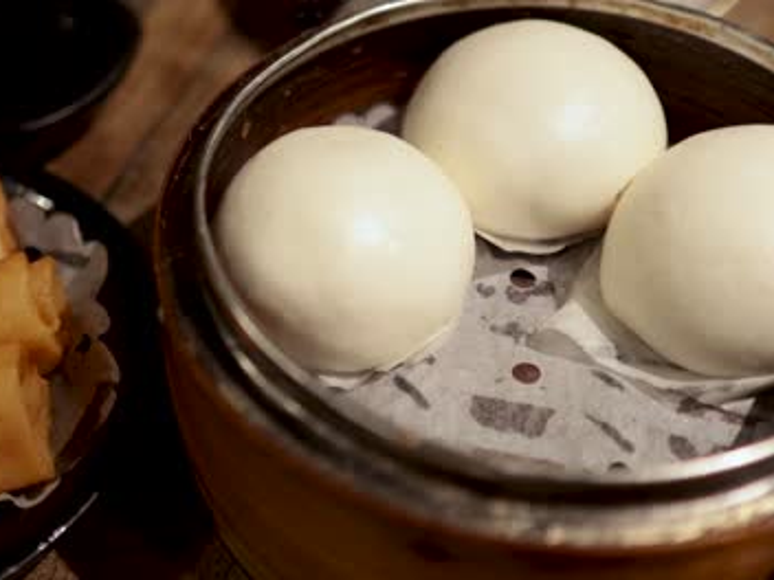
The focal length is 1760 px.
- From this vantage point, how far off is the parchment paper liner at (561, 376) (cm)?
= 40.6
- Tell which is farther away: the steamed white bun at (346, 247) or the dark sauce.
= dark sauce
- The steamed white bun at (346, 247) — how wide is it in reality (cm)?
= 5.9
